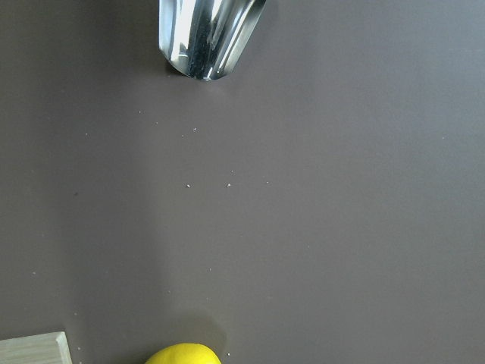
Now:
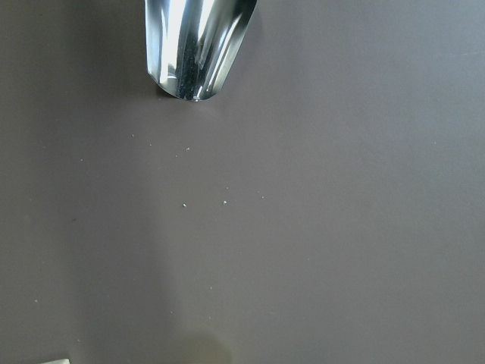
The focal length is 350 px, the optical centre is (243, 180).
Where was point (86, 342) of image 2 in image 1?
[83, 316]
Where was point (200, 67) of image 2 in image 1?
[212, 48]
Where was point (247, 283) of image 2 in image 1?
[246, 267]
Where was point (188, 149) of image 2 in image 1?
[195, 129]
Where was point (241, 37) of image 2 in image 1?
[256, 19]
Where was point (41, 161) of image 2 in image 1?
[45, 133]
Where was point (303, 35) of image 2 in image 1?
[319, 20]
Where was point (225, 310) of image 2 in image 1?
[223, 292]
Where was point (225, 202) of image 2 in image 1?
[229, 185]
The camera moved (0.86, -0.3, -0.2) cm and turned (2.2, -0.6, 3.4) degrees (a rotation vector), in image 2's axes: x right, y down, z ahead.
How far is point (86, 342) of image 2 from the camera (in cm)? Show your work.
Match in image 1: (83, 316)
Lens distortion: small
Without the rotation = (83, 316) rotated by (-2.2, 0.6, -3.4) degrees = (94, 340)
Disparity in x = 94 − 86 = 8 px, too small to triangulate
Depth by eye ≈ 34.9 cm
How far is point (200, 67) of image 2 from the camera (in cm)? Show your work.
Match in image 1: (212, 48)
Lens distortion: small
Without the rotation = (212, 48) rotated by (-2.2, 0.6, -3.4) degrees = (209, 65)
Disparity in x = 209 − 200 = 9 px, too small to triangulate
Depth by eye ≈ 31.8 cm
